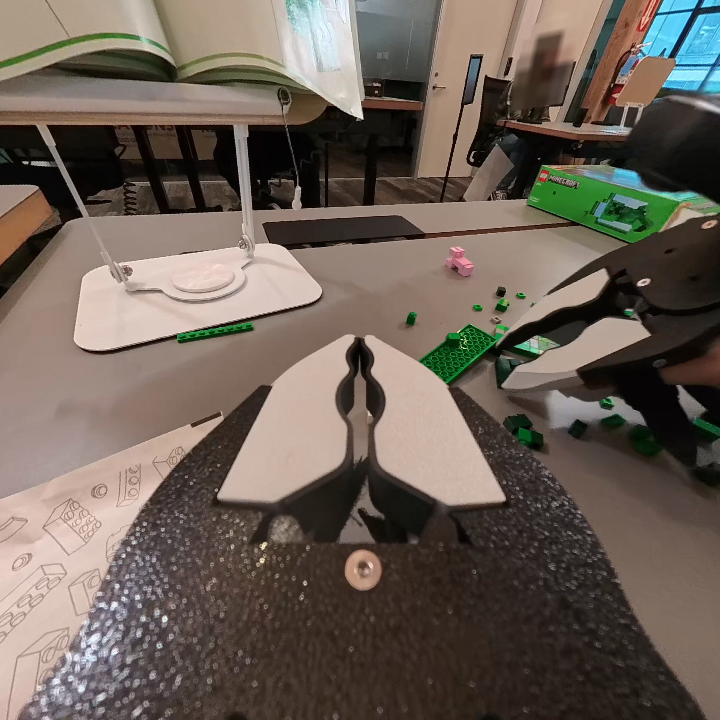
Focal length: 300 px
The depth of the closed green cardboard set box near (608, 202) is 21.7 inches.
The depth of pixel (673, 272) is 6.8 inches.
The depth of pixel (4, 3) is 5.6 inches.
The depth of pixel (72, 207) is 62.2 inches.
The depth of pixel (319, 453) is 2.9 inches.
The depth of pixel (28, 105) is 7.1 inches.
